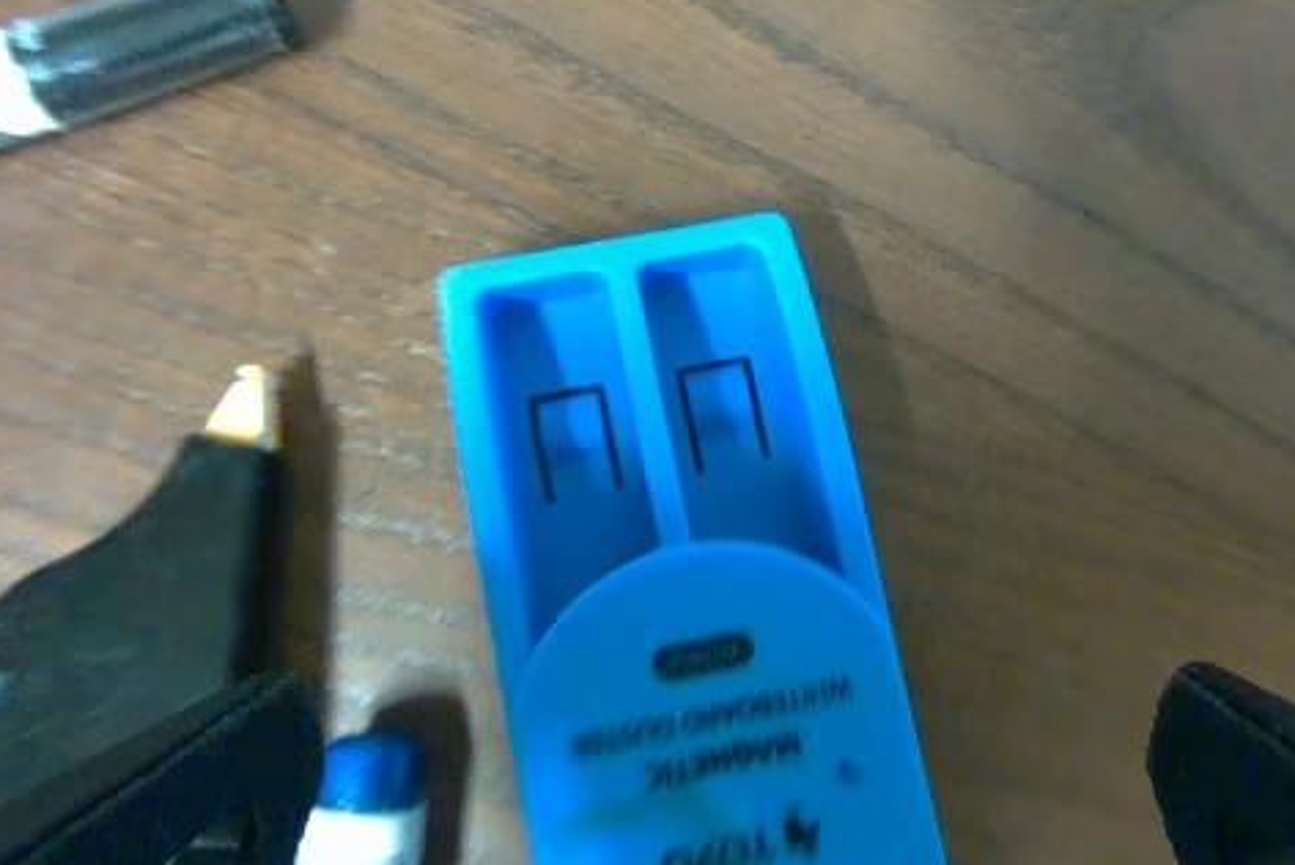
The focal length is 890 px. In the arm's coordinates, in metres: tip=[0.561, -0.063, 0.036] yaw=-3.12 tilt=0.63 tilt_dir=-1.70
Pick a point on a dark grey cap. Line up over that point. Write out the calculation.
Dark grey cap: at (124, 48)
Where the gripper would land: (710, 718)
Offset right in the picture ≈ -0.089 m
Offset up in the picture ≈ 0.096 m
Picture right, in the arm's axes = (cos(yaw), sin(yaw)) = (cos(-3.12), sin(-3.12)) = (-1.000, -0.022)
Picture up, in the arm's axes = (-sin(yaw), cos(yaw)) = (0.022, -1.000)
Move = offset right × picture right + offset up × picture up = -0.089 × (-1.000, -0.022) + 0.096 × (0.022, -1.000) = (0.091, -0.094) m
New position = tip + move = (0.561, -0.063) + (0.091, -0.094) = (0.652, -0.157) m
Length of the move = √(0.091² + (-0.094)²) = 0.131 m
Lined up to begin with (within 0.02 m)? 0.131 ≥ 0.02, so no
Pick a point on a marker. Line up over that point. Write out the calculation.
Marker: at (58, 70)
Where the gripper would land: (710, 718)
Offset right in the picture ≈ -0.097 m
Offset up in the picture ≈ 0.091 m
Picture right, in the arm's axes = (cos(yaw), sin(yaw)) = (cos(-3.12), sin(-3.12)) = (-1.000, -0.022)
Picture up, in the arm's axes = (-sin(yaw), cos(yaw)) = (0.022, -1.000)
Move = offset right × picture right + offset up × picture up = -0.097 × (-1.000, -0.022) + 0.091 × (0.022, -1.000) = (0.099, -0.089) m
New position = tip + move = (0.561, -0.063) + (0.099, -0.089) = (0.660, -0.152) m
Length of the move = √(0.099² + (-0.089)²) = 0.133 m
Lined up to begin with (within 0.02 m)? 0.133 ≥ 0.02, so no
